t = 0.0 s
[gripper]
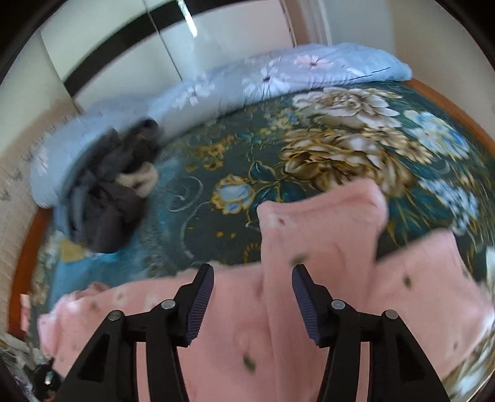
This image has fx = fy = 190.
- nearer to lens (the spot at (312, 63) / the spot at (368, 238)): the spot at (368, 238)
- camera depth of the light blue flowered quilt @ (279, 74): 45 cm
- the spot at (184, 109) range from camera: 49 cm
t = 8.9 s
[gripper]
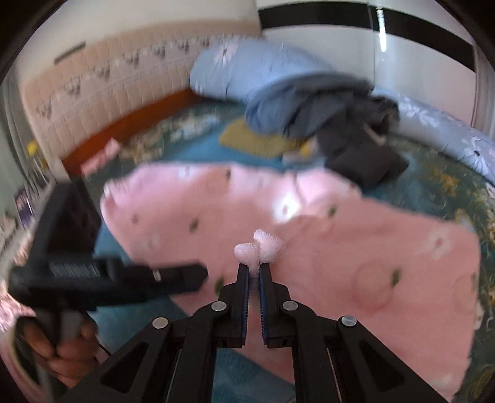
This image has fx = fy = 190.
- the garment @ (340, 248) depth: 17 cm
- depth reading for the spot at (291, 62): 67 cm
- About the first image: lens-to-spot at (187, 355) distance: 14 cm
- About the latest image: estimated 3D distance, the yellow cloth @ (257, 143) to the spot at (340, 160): 21 cm
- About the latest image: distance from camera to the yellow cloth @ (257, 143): 42 cm
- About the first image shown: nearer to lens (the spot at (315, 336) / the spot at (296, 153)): the spot at (315, 336)
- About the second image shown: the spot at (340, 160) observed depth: 27 cm
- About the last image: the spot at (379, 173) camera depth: 24 cm
